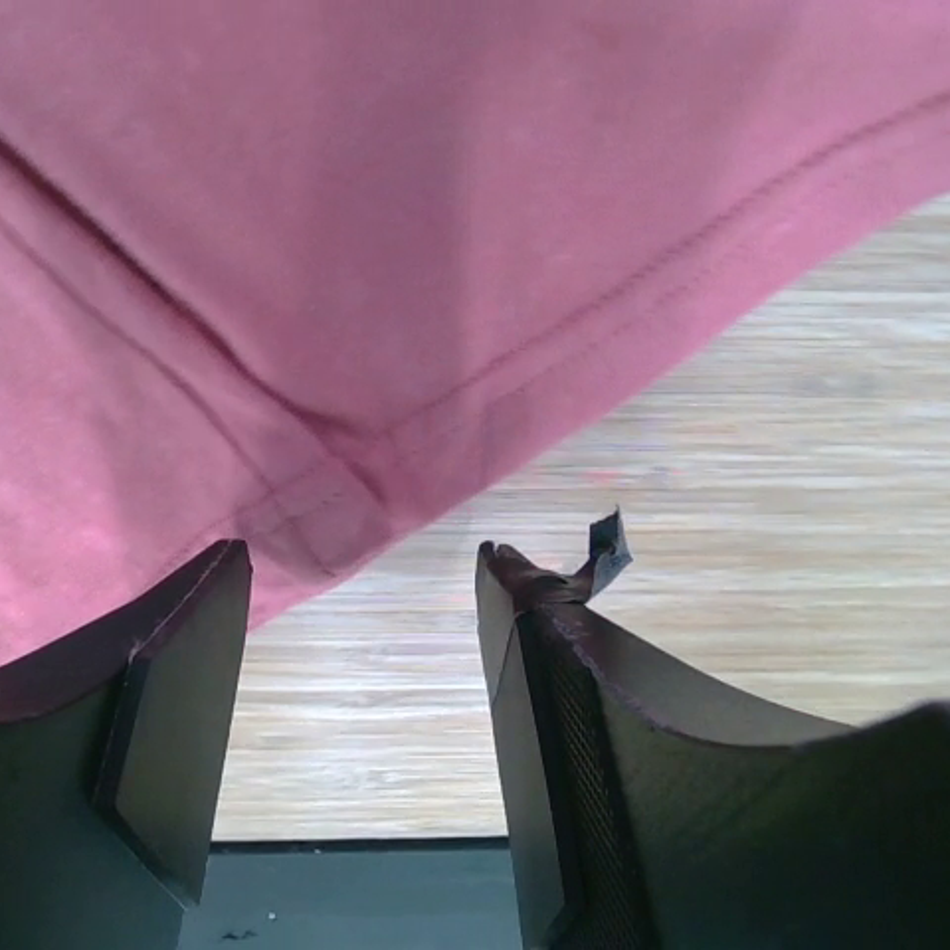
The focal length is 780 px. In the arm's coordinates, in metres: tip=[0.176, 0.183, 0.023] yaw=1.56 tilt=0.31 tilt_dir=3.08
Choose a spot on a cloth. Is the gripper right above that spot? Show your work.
Cloth: at (119, 285)
Where the gripper would land: (360, 521)
Offset right in the picture ≈ -0.041 m
Offset up in the picture ≈ 0.052 m
Picture right, in the arm's axes = (cos(yaw), sin(yaw)) = (cos(1.56), sin(1.56)) = (0.011, 1.000)
Picture up, in the arm's axes = (-sin(yaw), cos(yaw)) = (-1.000, 0.011)
Move = offset right · picture right + offset up · picture up = -0.041 · (0.011, 1.000) + 0.052 · (-1.000, 0.011) = (-0.052, -0.040) m
Goal = tip + move = (0.176, 0.183) + (-0.052, -0.040) = (0.124, 0.143) m
Length of the move = √((-0.052)² + (-0.040)²) = 0.066 m
Lined up (within 0.02 m)? 0.066 ≥ 0.02, so no
